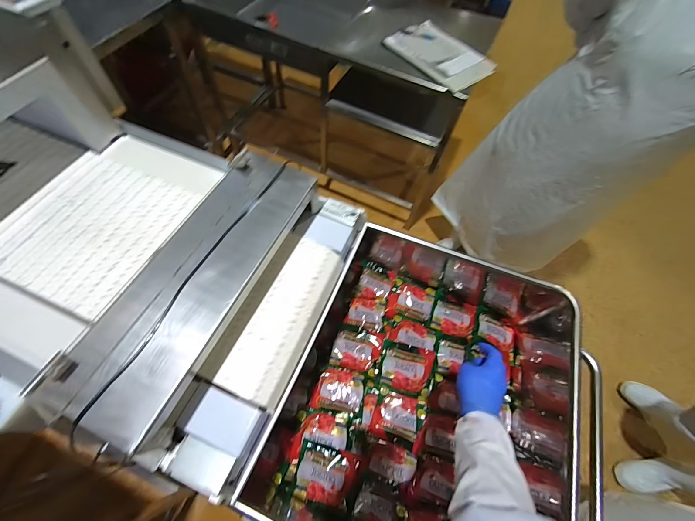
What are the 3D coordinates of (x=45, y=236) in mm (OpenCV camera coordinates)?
(-584, -46, 578)

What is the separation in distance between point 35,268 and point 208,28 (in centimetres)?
122.3

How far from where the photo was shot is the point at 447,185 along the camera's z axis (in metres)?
1.310

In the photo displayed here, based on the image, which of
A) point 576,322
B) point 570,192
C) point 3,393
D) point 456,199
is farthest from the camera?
point 456,199

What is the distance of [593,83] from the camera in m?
0.633

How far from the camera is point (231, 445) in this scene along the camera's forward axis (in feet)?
1.475

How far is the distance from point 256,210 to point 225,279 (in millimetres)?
132

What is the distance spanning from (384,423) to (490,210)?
2.570ft

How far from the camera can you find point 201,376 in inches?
18.92

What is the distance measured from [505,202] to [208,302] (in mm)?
939

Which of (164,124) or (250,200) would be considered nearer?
(250,200)

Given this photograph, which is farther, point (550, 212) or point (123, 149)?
point (550, 212)

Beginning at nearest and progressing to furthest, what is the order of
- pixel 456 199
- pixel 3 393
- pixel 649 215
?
pixel 3 393 → pixel 456 199 → pixel 649 215

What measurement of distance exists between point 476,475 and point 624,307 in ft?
5.457

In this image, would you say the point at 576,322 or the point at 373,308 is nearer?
the point at 576,322

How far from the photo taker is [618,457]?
3.957 feet

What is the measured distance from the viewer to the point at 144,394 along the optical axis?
0.381 meters

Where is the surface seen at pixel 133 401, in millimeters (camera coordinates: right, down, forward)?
(-268, 177, 376)

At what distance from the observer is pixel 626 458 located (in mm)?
1204

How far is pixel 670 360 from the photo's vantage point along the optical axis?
133.5 cm

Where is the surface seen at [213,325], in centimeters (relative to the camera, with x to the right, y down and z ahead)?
(-19.3, 9.3, 43.3)

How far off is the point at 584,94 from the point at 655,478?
1437mm

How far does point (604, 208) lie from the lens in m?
0.853
